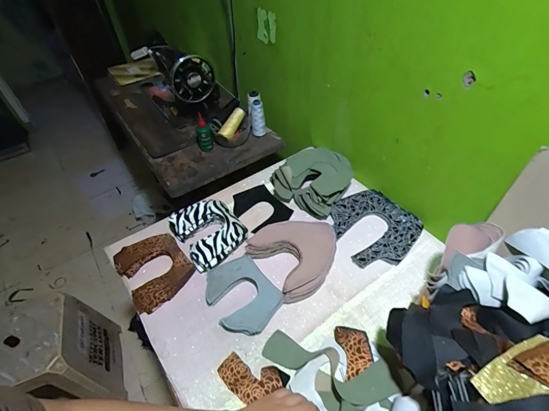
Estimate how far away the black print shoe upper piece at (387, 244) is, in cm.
71.1
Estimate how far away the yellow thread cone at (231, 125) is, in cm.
94.8
